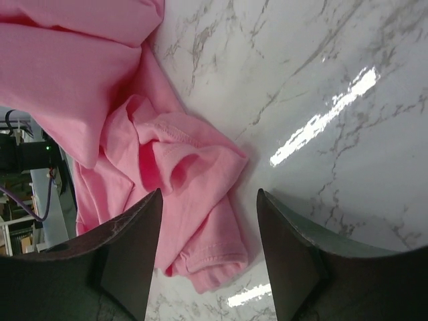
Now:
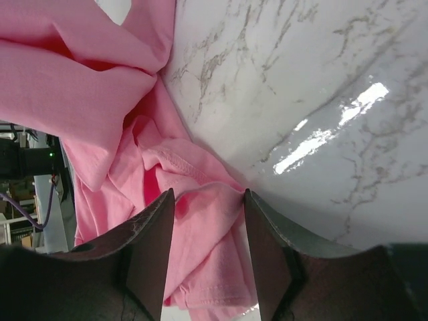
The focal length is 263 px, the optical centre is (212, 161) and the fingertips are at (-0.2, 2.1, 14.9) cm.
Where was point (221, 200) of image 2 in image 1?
[218, 163]
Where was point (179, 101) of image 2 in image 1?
[173, 77]
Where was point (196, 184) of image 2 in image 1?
[193, 149]
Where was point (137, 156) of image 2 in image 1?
[131, 132]
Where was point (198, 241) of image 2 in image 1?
[196, 207]
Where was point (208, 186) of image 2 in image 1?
[205, 151]
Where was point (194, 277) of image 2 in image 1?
[193, 243]
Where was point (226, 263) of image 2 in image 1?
[223, 222]
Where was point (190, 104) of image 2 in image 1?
[184, 78]
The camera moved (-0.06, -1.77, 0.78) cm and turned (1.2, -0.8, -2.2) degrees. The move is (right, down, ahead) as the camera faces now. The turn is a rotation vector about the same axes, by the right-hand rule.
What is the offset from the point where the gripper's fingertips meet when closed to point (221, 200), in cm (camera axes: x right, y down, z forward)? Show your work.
Match in image 1: (218, 163)
Lens distortion: small
Corrected for the turn = (218, 163) rotated by (-1.2, 0.8, 2.2) degrees = (221, 169)
Parallax in y = 169 - 200 = -31 px
Pixels from centre = 169 - 161 = 8 px
Depth = (focal length * move down - pixels from centre * move ahead) / parallax = (263 * (-1.77) - 8 * 0.78) / (-31) = (-465.51 - 6.24) / (-31) = -471.75 / (-31) = 15.2 cm
Right of the camera = (x - centre x) * depth / focal length = (221 - 212) * 15.2 / 263 = 0.5 cm
Down from the camera = (y - centre y) * depth / focal length = (200 - 161) * 15.2 / 263 = 2.3 cm
From the fingertips = (right, down, depth) - fingertips = (0.5, 2.3, 15.2) - (-0.2, 2.1, 14.9) = (0.7, 0.2, 0.3) cm
Is that point where the fingertips would close? yes
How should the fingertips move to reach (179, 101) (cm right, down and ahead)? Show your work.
Match in image 1: (173, 77)
Lens distortion: small
Corrected for the turn = (173, 77) rotated by (-1.2, 0.8, 2.2) degrees = (180, 82)
Parallax in y = 82 - 101 = -19 px
Pixels from centre = 82 - 161 = -79 px
Depth = (focal length * move down - pixels from centre * move ahead) / parallax = (263 * (-1.77) - (-79) * 0.78) / (-19) = (-465.51 - (-61.62)) / (-19) = -403.89 / (-19) = 21.3 cm
Right of the camera = (x - centre x) * depth / focal length = (179 - 212) * 21.3 / 263 = -2.7 cm
Down from the camera = (y - centre y) * depth / focal length = (101 - 161) * 21.3 / 263 = -4.9 cm
From the fingertips = (right, down, depth) - fingertips = (-2.7, -4.9, 21.3) - (-0.2, 2.1, 14.9) = (-2.5, -7.0, 6.4) cm
Is that point where the fingertips would close? no
